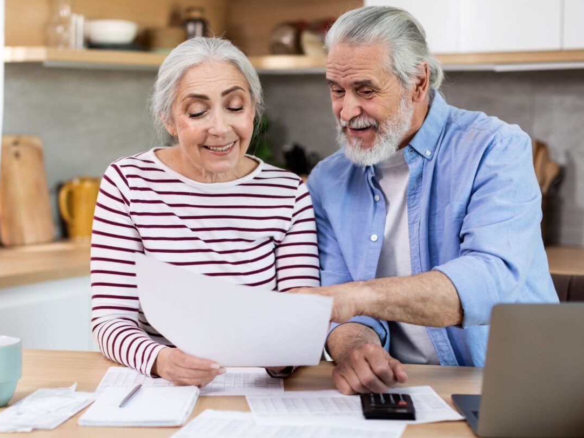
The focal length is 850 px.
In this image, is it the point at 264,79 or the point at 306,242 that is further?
the point at 264,79

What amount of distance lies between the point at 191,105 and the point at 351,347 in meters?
0.55

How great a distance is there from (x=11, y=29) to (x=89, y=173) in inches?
26.5

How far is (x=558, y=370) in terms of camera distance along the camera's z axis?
112 centimetres

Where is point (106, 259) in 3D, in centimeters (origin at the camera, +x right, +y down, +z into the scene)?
(-35, 8, 161)

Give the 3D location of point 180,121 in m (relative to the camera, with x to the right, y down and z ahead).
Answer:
(-0.22, -0.19, 1.65)

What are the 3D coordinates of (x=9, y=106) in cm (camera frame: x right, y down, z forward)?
(-102, -41, 304)

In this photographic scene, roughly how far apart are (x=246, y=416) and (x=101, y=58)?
2.07 m

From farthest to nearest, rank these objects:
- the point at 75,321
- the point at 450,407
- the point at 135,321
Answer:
the point at 75,321 → the point at 135,321 → the point at 450,407

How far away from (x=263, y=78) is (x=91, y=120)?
898 mm

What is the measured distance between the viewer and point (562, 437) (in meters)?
1.16

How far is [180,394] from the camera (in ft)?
4.27

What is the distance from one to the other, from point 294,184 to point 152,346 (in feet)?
1.60

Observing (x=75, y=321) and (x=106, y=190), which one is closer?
(x=106, y=190)

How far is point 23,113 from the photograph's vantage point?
10.1 feet

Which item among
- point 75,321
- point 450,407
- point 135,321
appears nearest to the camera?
point 450,407

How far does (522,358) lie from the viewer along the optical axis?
43.8 inches

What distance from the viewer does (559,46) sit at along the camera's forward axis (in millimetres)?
2810

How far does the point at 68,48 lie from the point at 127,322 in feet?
5.72

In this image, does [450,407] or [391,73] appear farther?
[391,73]

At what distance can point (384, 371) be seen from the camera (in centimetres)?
134

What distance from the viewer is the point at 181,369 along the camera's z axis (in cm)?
134

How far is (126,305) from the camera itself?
161cm
